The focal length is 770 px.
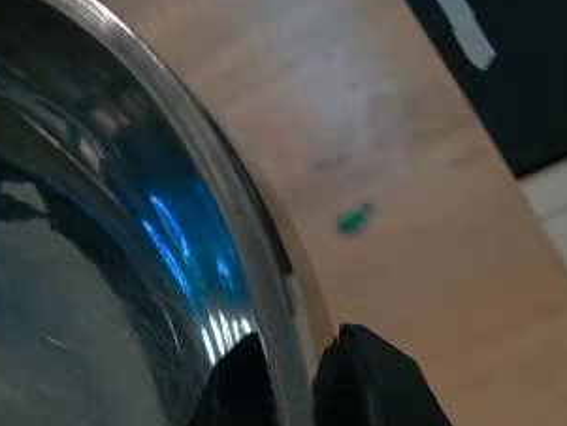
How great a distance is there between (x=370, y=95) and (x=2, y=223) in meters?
0.185

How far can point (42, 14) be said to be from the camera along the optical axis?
100 mm

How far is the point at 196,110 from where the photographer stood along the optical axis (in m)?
0.085

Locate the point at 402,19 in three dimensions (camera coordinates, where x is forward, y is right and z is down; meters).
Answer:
(0.321, 0.048, -0.078)

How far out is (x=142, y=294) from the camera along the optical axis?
0.118m

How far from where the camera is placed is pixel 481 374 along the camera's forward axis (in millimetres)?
190

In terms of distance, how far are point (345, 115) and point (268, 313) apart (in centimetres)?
21.6

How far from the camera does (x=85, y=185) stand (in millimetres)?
122

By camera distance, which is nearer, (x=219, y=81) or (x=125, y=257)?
(x=125, y=257)

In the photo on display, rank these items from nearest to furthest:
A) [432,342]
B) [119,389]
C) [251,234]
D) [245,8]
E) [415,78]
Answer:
[251,234], [119,389], [432,342], [415,78], [245,8]

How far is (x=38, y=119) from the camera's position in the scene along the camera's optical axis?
0.122 metres

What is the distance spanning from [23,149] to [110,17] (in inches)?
1.76

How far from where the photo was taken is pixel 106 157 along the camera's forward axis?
0.380 feet

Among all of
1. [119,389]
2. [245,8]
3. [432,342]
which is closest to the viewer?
[119,389]

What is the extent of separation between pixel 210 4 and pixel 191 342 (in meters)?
0.341

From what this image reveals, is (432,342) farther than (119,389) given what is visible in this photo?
Yes

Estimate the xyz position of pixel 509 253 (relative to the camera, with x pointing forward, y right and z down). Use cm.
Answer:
(21.2, 6.1, 1.1)

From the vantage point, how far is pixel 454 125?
259mm

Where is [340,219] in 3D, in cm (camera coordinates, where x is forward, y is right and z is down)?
(25.2, 1.8, 0.2)

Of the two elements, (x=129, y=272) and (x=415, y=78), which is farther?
(x=415, y=78)

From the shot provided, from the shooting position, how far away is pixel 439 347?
20.0 cm

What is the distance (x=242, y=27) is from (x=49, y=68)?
0.282 m

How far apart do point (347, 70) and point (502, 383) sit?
16.2 cm
